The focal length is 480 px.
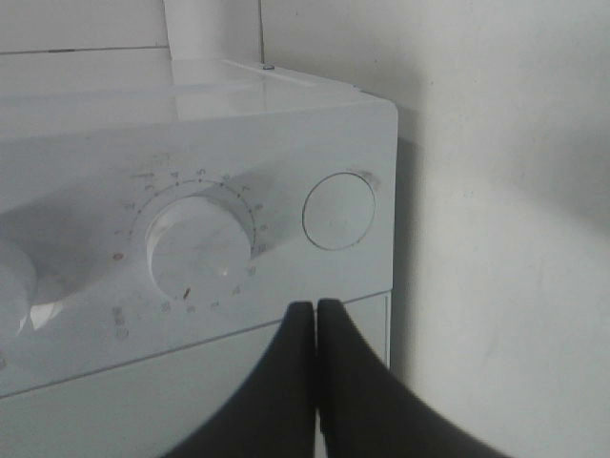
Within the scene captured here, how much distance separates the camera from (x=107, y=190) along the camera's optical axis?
16.8cm

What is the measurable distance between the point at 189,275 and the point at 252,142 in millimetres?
55

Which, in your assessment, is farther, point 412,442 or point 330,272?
point 330,272

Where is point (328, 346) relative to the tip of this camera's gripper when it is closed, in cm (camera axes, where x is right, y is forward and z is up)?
(0.4, -2.8, 0.5)

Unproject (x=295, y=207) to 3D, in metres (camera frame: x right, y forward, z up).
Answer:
(-0.004, 0.196, 0.002)

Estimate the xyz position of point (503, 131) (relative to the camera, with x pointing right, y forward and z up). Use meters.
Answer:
(0.069, 0.167, 0.028)

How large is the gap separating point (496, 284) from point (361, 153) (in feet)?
0.242

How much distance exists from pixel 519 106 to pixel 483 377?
0.340ft

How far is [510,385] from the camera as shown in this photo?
175mm

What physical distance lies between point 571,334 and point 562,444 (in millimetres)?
38

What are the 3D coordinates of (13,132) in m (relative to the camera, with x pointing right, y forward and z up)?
(-0.096, 0.159, 0.026)

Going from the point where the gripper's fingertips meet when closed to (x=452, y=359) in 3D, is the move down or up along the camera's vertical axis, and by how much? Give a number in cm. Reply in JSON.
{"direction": "down", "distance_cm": 3.2}

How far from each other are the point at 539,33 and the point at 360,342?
0.117 metres

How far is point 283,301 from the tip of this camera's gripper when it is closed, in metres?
0.090

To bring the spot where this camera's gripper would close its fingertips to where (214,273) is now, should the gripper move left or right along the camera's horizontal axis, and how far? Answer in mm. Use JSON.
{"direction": "left", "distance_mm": 33}

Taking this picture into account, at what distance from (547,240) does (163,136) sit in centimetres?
13.3

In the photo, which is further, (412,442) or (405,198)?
(405,198)

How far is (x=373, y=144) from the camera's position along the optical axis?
0.202m

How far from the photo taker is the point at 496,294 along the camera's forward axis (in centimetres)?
17.7

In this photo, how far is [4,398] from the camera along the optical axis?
7.00 inches

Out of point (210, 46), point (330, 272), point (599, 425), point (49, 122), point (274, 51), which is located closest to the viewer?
point (599, 425)

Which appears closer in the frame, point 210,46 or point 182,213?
point 182,213

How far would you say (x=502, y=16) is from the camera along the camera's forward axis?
0.164 meters

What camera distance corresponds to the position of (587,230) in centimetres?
13.9

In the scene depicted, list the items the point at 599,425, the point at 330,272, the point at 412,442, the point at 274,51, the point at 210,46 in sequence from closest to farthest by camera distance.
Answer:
the point at 412,442 < the point at 599,425 < the point at 330,272 < the point at 274,51 < the point at 210,46

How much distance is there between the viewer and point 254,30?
1.402 feet

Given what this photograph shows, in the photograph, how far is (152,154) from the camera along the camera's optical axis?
0.169 meters
